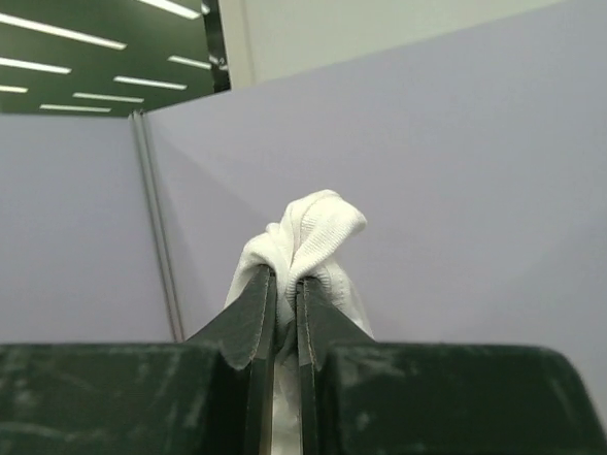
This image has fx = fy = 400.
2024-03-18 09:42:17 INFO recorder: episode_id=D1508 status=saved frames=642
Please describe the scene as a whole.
A dark gripper at the bottom of the view holds a bunched piece of white fabric between its jaws. Behind it stand plain pale grey panels joined by a metallic-looking post. A dark ceiling with rows of bright lights is visible in the upper left.
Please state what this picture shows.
The picture shows a white piece of fabric pinched between the dark jaws of a gripper, with pale grey panels behind it.
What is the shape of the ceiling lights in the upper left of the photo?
The ceiling lights are long, narrow strips.
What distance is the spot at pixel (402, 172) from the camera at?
68.6cm.
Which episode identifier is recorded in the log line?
D1508
